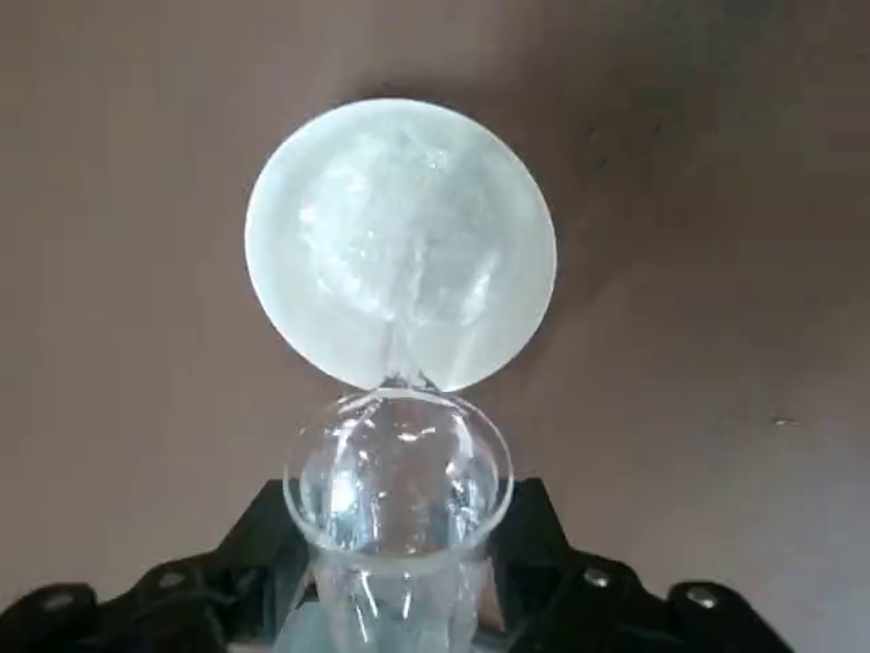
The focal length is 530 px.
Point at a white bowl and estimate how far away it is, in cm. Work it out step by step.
Position in the image: (394, 214)
Edges: (245, 238), (554, 249)
Size in pixels = sqrt((554 - 245)^2 + (249 - 238)^2) = 309 px
Real size ≈ 11.6 cm
Distance from the camera = focal length * real size / size in pixels = 530 * 11.6 / 309 = 19.9 cm
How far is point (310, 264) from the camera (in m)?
0.23
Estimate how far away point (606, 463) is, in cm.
29.4
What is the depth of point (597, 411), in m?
0.28
